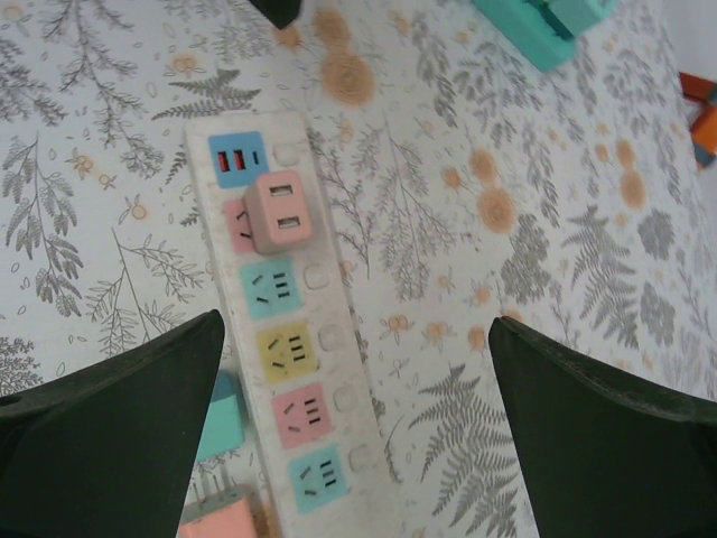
If a right-to-left scan line sweeps across the photo, does it pass the gripper after or before the teal plug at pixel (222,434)?

Before.

Tearing strips off a print of this image starting at its top, which of the power strip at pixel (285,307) or the teal plug is torn away first?

The power strip.

If you spun the picture half a turn, which of the teal plug or the power strip would sit higher in the frame?

The teal plug.

